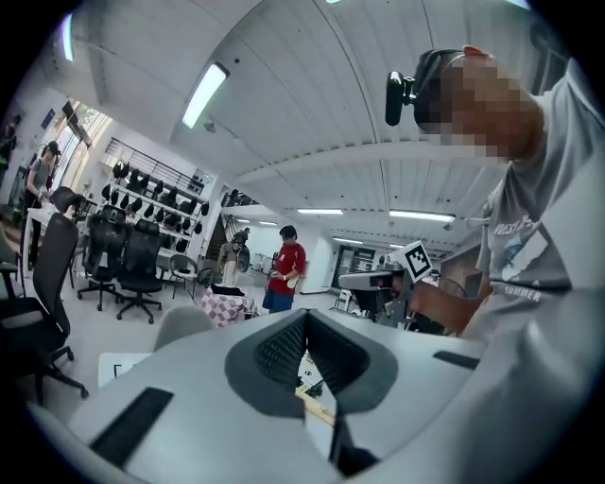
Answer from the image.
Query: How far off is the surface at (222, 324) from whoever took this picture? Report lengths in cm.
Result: 122
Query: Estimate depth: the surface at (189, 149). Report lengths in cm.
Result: 233
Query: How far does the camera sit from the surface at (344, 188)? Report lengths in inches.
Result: 114
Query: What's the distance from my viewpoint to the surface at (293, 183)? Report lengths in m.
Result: 3.21
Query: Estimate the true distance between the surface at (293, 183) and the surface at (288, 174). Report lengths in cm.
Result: 36
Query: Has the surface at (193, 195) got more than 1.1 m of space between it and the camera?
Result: Yes
